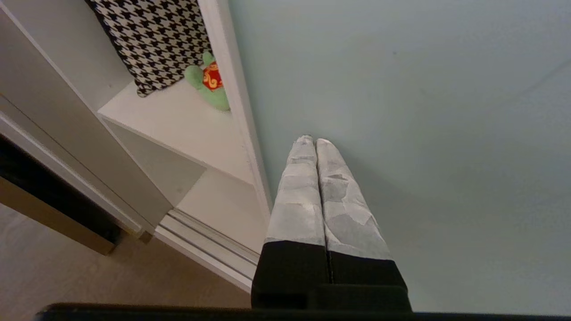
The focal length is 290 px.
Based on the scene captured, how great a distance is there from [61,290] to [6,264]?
0.24m

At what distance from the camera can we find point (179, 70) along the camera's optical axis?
615 mm

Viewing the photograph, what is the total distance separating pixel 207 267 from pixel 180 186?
28.2 centimetres

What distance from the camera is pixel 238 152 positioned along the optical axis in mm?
515

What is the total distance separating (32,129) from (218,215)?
550 millimetres

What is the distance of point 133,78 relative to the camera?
64.3 centimetres

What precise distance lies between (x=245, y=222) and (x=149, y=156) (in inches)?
14.21

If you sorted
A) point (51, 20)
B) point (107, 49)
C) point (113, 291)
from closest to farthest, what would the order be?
point (51, 20)
point (107, 49)
point (113, 291)

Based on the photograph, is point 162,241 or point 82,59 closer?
point 82,59

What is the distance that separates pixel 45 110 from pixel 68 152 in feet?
0.34

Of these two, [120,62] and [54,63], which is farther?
[120,62]

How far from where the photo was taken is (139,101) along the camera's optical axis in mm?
603

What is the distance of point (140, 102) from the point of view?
1.965 feet

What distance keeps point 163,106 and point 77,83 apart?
160mm

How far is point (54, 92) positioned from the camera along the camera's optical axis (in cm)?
53.5

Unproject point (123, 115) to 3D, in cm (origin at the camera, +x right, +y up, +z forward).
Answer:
(-33.5, 9.4, 58.3)

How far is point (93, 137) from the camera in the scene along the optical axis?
635mm

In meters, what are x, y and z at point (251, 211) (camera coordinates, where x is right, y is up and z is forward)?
(-0.119, -0.170, 0.964)

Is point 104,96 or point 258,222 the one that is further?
point 258,222

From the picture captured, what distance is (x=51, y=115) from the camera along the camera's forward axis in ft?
1.80

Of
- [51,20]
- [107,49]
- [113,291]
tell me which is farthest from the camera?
[113,291]

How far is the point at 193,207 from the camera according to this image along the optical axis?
978mm

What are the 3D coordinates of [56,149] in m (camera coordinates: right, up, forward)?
(-0.475, 0.024, 0.584)
